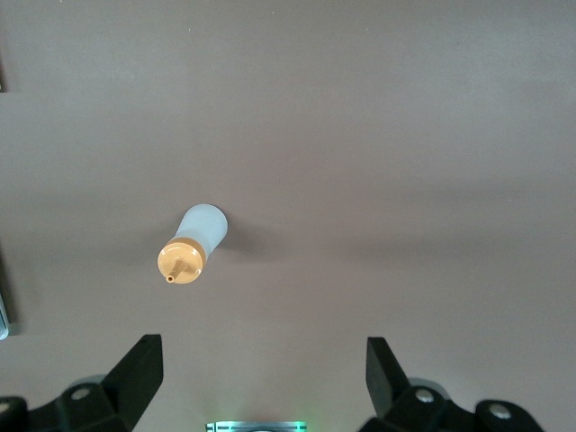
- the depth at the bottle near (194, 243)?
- approximately 416 mm
